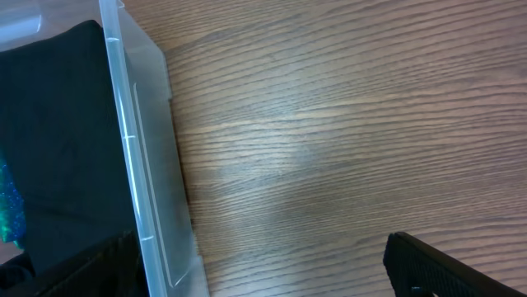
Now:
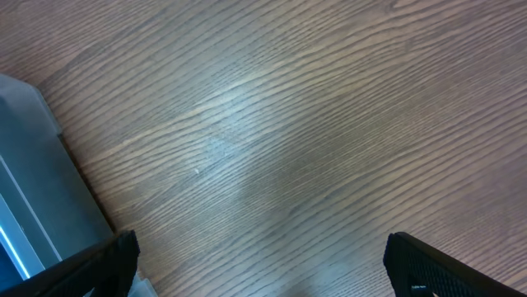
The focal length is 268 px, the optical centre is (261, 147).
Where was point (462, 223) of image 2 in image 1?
out of view
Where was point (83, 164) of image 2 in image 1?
[180, 132]
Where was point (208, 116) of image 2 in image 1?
[307, 125]
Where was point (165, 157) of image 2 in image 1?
[254, 150]
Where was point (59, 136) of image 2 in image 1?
[169, 101]
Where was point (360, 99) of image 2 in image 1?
[464, 154]
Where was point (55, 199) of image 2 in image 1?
[161, 158]
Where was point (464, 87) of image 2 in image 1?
out of view
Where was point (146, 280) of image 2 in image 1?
[200, 258]
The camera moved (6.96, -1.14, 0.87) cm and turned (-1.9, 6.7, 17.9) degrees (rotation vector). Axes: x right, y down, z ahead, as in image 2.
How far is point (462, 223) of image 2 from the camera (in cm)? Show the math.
Same point in image 1: out of view, so can't triangulate
Depth ≈ 32.8 cm
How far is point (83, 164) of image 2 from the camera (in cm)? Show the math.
Same point in image 1: (180, 132)
Lens distortion: small
Corrected for the turn = (180, 132) rotated by (1.9, -6.7, -17.9) degrees = (143, 154)
Shift in x = 143 − 83 = 60 px
Pixels from centre = 143 − 261 = -118 px
Depth = (focal length × move right − pixels from centre × move ahead) ÷ shift = (268 × 6.96 − (-118) × 0.87) ÷ 60 = (1865.28 − (-102.66)) ÷ 60 = 1967.94 ÷ 60 = 32.8 cm
